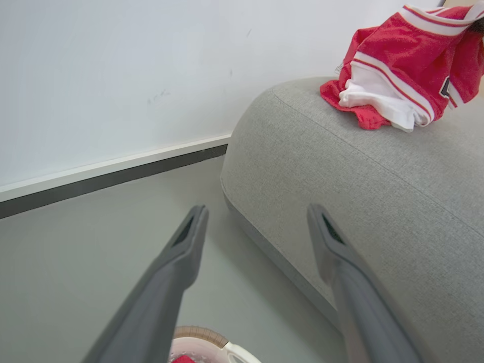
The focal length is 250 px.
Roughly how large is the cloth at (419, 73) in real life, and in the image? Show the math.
Real size ≈ 14.5 cm
Opposite edges: (390, 18), (441, 115)
Apparent size = √((441 - 390)² + (115 - 18)²) = 110 px
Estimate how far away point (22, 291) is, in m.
0.37
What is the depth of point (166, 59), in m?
0.48
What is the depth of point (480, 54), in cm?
28.8
